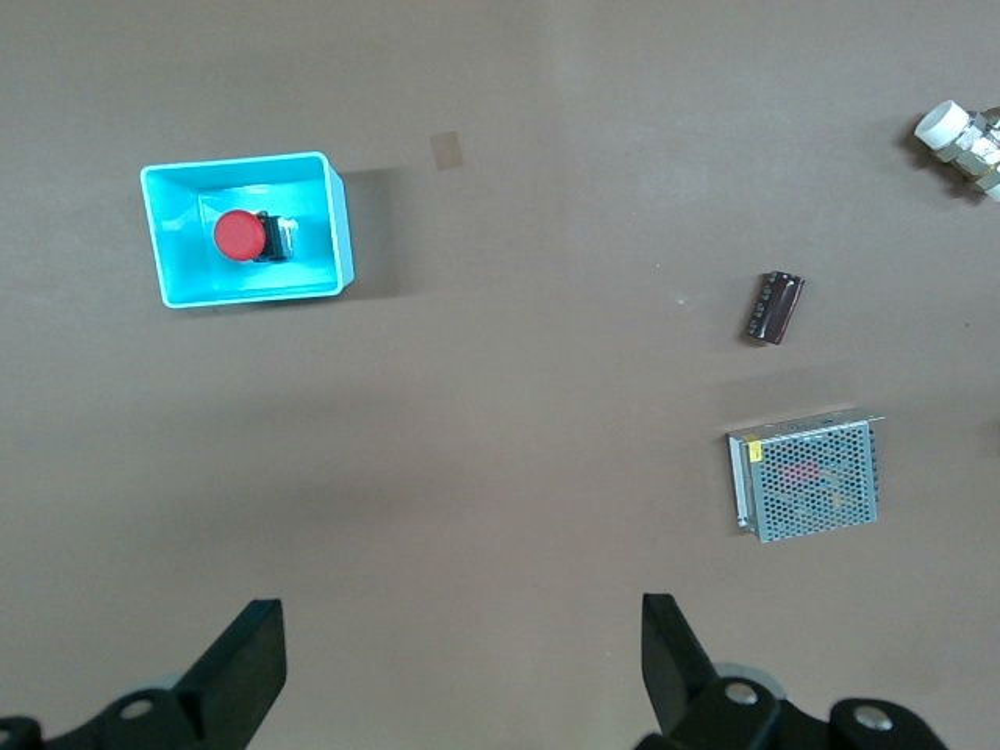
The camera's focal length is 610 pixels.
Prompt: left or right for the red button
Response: Left

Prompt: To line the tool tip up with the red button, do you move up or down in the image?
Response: Up

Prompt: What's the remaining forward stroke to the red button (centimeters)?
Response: 31.1 centimetres

